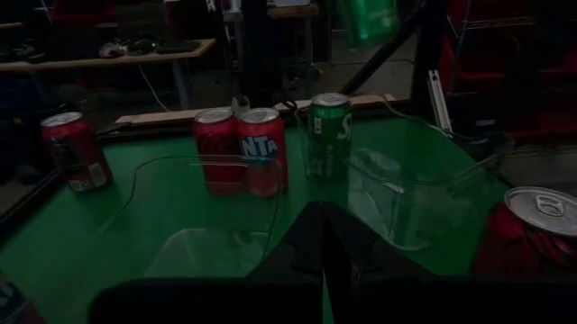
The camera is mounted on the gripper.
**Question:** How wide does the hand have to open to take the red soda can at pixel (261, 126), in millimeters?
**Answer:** 58 mm

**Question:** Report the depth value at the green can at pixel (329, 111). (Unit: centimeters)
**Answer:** Around 42.2 cm.

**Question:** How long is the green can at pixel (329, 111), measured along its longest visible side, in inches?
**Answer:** 5.2 in.

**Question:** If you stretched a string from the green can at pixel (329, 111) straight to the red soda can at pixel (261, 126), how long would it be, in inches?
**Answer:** Around 4.1 in.

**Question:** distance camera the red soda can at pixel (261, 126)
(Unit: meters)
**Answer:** Roughly 0.390 m from the viewpoint.

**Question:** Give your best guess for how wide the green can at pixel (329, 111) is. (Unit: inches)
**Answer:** 2.6 in or so.

